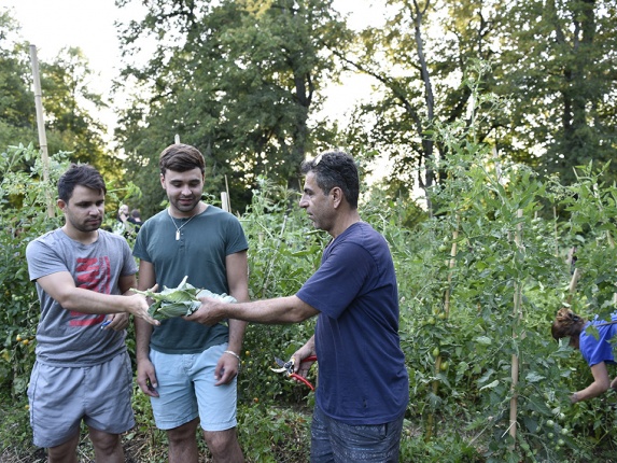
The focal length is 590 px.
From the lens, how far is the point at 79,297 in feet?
8.99

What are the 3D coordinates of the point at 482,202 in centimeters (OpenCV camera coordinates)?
(87, -14, 295)

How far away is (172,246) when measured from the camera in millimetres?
2777

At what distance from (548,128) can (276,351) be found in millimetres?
16672

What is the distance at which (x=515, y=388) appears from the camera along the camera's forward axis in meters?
2.74

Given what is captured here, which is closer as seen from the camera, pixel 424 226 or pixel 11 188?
pixel 424 226

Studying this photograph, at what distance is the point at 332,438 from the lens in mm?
2329

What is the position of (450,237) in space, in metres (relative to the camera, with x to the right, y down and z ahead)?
(0.74, 0.03, 3.09)

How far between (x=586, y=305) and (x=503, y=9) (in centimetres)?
1848

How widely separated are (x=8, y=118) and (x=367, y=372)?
97.2 feet

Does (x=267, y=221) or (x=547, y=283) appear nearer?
(x=547, y=283)

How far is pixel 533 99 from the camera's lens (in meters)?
17.8

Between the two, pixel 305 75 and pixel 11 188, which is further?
pixel 305 75

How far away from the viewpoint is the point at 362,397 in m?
2.20

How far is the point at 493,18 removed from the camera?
815 inches

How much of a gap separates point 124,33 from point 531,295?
73.1 feet

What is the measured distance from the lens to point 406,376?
232 cm

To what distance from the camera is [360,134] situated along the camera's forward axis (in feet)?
76.5

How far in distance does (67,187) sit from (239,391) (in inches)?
57.2

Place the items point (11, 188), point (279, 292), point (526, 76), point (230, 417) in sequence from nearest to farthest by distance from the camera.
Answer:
point (230, 417)
point (279, 292)
point (11, 188)
point (526, 76)

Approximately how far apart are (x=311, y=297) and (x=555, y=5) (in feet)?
60.1

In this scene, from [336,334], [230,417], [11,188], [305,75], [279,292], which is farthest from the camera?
[305,75]

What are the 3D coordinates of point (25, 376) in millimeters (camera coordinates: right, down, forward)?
(-1802, 922, 3825)
